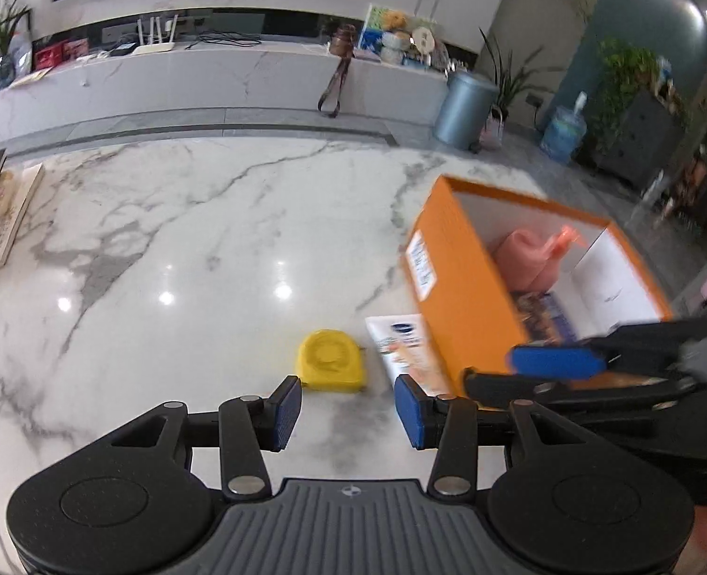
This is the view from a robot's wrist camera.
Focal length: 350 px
Operator: Find the grey bin. Give the pixel, then the depth in centimetres. (Use "not visible" if it's out of view.)
Robot: (467, 109), 150.8 cm
Operator: Check whether the camera can see an orange box.
Robot: Yes.
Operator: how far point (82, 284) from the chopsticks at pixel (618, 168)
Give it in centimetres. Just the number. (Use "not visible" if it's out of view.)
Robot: not visible
